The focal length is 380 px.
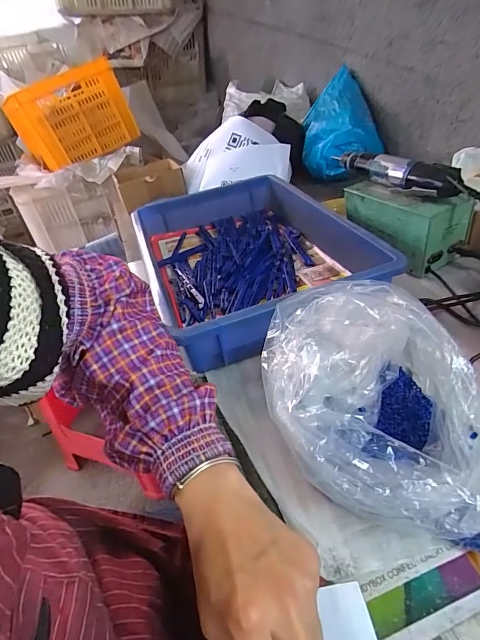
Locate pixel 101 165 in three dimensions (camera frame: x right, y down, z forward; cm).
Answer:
(-44.7, -49.6, 123.1)

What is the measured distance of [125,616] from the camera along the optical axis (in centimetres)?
33.9

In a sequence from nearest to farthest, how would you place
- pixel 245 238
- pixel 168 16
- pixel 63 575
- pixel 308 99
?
pixel 63 575 → pixel 245 238 → pixel 308 99 → pixel 168 16

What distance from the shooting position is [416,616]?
0.251 m

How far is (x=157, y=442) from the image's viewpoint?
28.2 centimetres

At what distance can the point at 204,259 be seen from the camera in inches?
25.96

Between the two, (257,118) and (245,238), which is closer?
(245,238)

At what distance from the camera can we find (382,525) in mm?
294

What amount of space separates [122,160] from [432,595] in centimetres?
135.8

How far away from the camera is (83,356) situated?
31.2cm

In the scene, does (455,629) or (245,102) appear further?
(245,102)

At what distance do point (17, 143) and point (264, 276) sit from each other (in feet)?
4.749

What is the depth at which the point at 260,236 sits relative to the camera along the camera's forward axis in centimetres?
67.5

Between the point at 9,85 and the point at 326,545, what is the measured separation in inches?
68.22

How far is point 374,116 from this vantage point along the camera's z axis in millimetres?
885

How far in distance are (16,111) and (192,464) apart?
1.380 m

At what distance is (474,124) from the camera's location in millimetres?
663

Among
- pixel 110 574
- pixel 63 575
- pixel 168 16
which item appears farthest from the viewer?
pixel 168 16

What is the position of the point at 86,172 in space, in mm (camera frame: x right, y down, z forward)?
(-483, -465, 1207)

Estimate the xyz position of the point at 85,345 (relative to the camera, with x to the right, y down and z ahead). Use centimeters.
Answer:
(-12.7, 2.1, 31.6)

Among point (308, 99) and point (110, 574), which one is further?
point (308, 99)

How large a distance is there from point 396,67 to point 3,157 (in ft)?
5.035

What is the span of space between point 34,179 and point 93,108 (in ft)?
1.006
